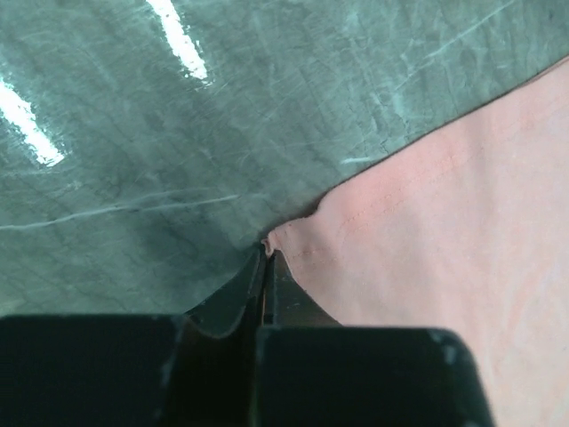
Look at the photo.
<question>What depth does the camera see the spot at pixel <108, 358> at? [centimetres]</question>
<answer>Approximately 3.1 cm.</answer>
<question>Which object lies further away from the lens, the spot at pixel <255, 233> or the spot at pixel <553, 149>?</question>
<answer>The spot at pixel <553, 149>.</answer>
<question>camera to the spot at pixel <428, 121> longer than camera to the spot at pixel <494, 195>? Yes or no?</question>
<answer>No.</answer>
<question>Check whether the distance from the camera to the spot at pixel <358, 356> is below 6 cm. Yes or no?</question>
<answer>Yes.</answer>
<question>Please tell me the depth of the spot at pixel <492, 283> as seen from the camera. [centimetres]</question>
<answer>Approximately 22.5 cm.</answer>
